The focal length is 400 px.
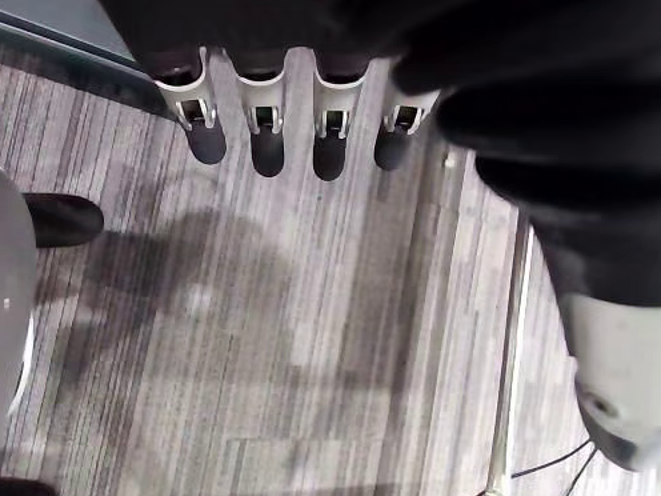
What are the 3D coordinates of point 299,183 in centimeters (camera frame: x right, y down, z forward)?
(-5.2, -10.8, 68.0)

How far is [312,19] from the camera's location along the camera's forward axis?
2.86 inches

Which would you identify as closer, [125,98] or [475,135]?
[475,135]

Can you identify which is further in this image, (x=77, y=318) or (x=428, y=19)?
(x=77, y=318)

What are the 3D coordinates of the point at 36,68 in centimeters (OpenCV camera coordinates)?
(-37.6, -22.9, 51.7)

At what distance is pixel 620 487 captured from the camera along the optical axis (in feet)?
3.440

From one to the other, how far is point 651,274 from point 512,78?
0.046 metres

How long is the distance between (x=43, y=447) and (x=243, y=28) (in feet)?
2.075

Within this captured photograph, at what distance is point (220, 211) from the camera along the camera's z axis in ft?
2.030

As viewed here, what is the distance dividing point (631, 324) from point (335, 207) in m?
0.628

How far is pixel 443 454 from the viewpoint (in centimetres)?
80.5

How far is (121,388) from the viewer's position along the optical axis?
0.548 m

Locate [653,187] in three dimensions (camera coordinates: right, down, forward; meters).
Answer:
(0.049, -0.009, 0.065)

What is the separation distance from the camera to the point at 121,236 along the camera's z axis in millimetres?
557

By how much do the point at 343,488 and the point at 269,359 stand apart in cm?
27.9

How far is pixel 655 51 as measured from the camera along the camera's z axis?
5.3cm

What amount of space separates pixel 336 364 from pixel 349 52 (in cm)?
66.5

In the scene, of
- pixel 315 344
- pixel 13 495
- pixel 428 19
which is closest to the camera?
pixel 428 19

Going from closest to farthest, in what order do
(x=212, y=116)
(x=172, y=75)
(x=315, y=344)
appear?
(x=172, y=75), (x=212, y=116), (x=315, y=344)

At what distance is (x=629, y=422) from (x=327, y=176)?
5.08 inches

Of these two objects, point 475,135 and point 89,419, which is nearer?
point 475,135

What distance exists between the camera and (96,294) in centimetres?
54.0

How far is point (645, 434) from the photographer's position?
0.366 feet
